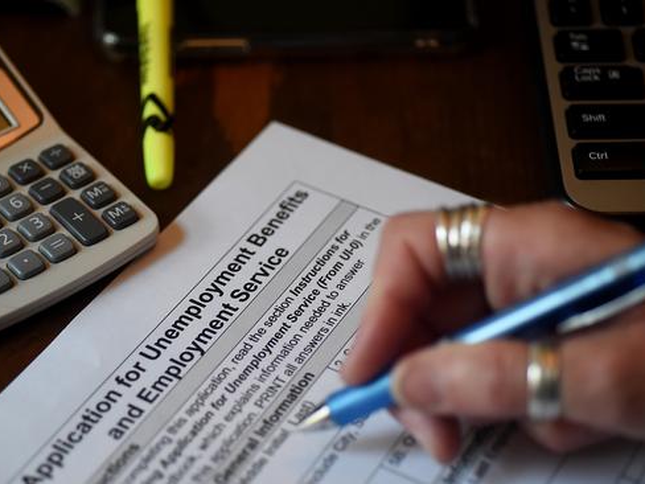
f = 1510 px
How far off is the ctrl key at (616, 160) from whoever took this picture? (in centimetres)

approximately 50.2 cm

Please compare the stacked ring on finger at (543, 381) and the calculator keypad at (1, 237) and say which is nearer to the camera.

the stacked ring on finger

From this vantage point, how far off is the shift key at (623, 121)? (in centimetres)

approximately 51.0 cm

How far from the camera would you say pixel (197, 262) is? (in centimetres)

approximately 50.2 cm

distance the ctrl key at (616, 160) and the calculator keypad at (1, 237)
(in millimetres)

approximately 204 mm

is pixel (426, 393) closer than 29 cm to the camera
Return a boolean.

false

